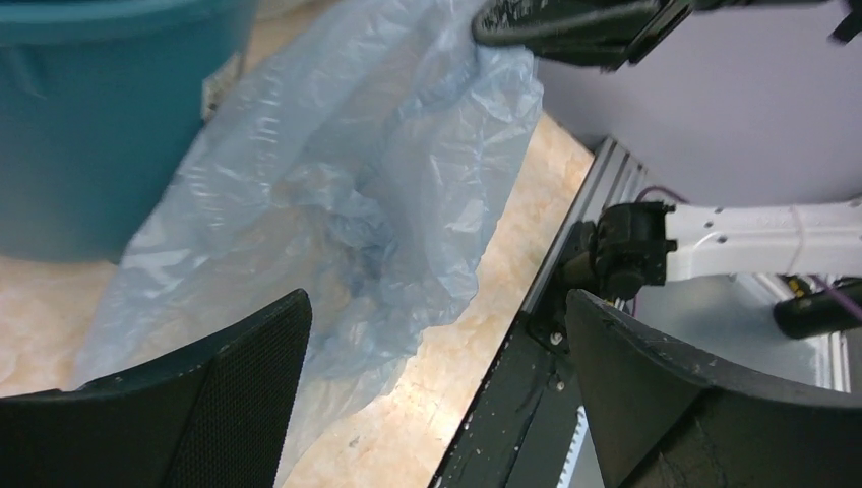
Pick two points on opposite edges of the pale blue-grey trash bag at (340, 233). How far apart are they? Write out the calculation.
Physical span ~ 17.6 cm
Endpoints: (195, 141), (462, 311)
Span in pixels = sqrt((462 - 195)**2 + (311 - 141)**2) = 317 px
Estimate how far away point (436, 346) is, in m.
0.447
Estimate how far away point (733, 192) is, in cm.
70.5
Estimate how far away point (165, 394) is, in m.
0.071
